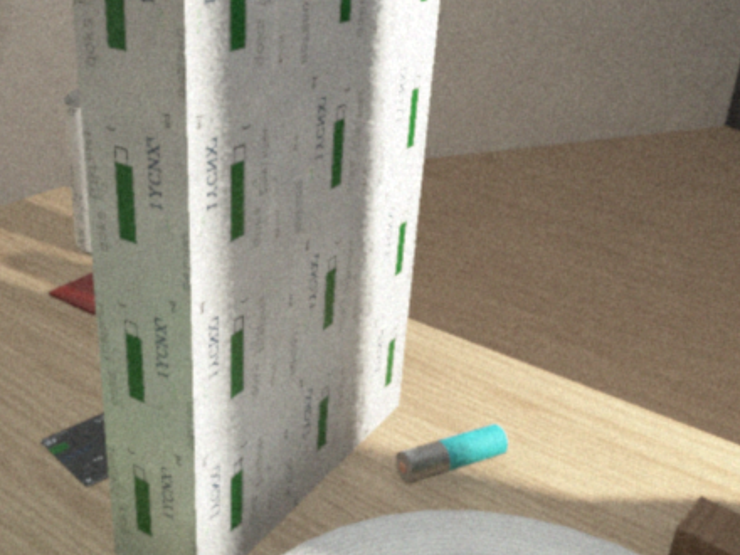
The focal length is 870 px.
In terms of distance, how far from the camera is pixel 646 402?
2.15 meters

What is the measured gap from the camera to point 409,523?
434 millimetres

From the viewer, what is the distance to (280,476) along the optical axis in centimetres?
43.6

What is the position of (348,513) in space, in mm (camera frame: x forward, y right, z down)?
(462, -12, 125)

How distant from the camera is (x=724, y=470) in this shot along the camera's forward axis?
1.719ft

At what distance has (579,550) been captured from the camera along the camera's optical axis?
43.0 cm

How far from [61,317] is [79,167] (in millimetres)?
131

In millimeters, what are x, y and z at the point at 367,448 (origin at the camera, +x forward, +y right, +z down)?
(514, -2, 100)

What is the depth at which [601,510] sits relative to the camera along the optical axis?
0.48 meters

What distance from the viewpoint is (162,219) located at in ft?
1.05

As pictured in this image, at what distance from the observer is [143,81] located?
300 millimetres

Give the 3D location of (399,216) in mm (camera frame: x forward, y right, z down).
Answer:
(475, 15, -33)

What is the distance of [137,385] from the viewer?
364 mm
